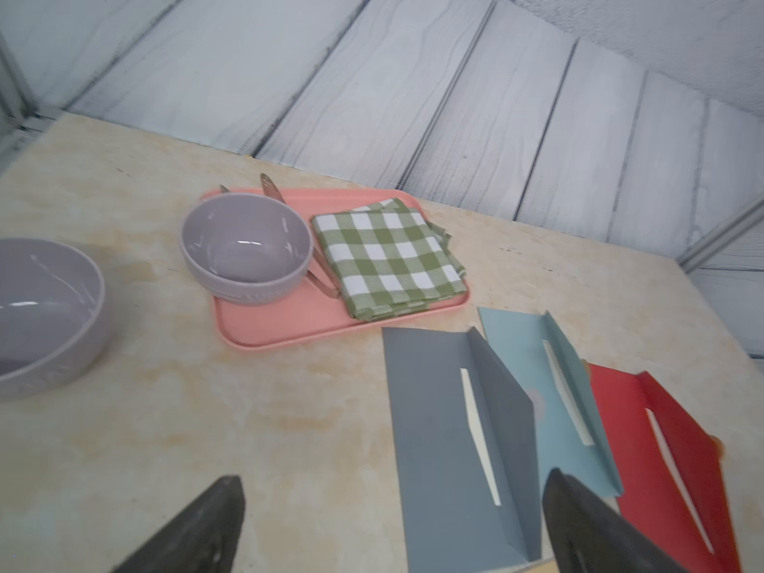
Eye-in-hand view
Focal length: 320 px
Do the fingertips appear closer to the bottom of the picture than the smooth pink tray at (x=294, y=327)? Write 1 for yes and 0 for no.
1
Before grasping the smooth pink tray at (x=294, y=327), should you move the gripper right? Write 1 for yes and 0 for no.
0
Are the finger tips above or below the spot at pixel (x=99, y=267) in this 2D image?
below
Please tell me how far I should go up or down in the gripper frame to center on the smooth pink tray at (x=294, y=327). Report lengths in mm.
down 78 mm
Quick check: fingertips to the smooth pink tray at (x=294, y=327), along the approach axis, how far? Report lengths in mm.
215 mm
